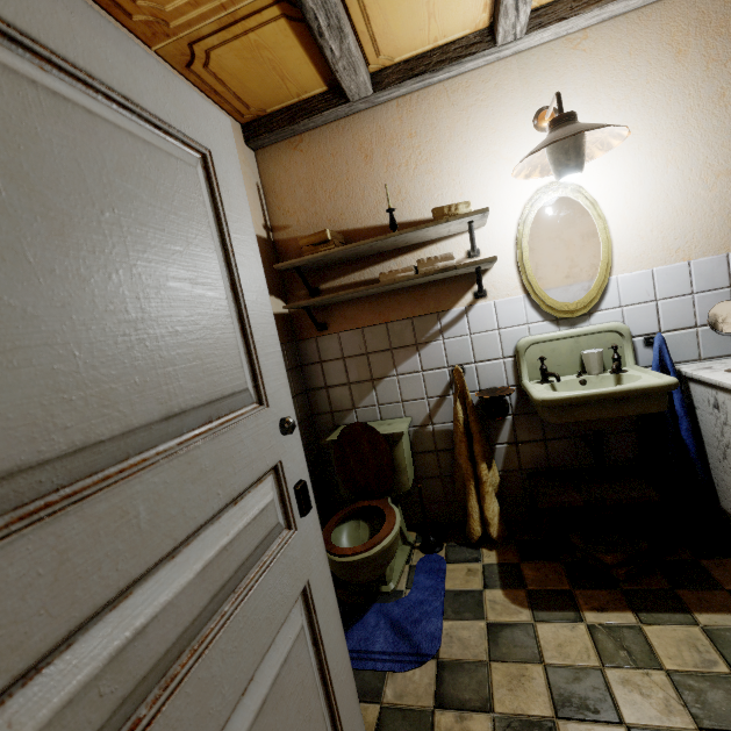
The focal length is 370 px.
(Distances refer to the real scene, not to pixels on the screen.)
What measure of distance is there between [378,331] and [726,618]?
2136 millimetres

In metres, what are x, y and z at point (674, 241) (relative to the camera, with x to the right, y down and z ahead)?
(1.70, -0.68, 2.04)

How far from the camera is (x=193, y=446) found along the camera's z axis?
742 millimetres

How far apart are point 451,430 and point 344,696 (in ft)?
5.24

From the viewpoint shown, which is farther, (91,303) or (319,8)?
(319,8)

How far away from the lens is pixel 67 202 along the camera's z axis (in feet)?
1.90

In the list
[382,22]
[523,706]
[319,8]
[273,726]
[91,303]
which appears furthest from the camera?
[382,22]

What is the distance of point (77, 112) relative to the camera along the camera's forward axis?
2.03ft

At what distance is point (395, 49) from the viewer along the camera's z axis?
6.76ft

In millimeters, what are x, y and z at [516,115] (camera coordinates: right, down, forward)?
(872, -1440, 2148)

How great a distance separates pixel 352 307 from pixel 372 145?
102 centimetres

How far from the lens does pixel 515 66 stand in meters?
2.12

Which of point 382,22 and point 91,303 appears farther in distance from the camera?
point 382,22

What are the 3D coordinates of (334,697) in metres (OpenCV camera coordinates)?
(-0.09, 1.00, 1.12)

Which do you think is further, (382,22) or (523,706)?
(382,22)

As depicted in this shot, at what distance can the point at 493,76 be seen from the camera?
215 cm

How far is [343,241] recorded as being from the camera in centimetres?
239

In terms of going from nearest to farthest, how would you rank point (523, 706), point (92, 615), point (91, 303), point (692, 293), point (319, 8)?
point (92, 615), point (91, 303), point (523, 706), point (319, 8), point (692, 293)

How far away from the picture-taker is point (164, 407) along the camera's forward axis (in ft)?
2.26

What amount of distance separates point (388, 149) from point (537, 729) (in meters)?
2.85

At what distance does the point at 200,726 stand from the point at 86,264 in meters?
0.81

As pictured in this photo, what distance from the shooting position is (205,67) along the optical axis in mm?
1922
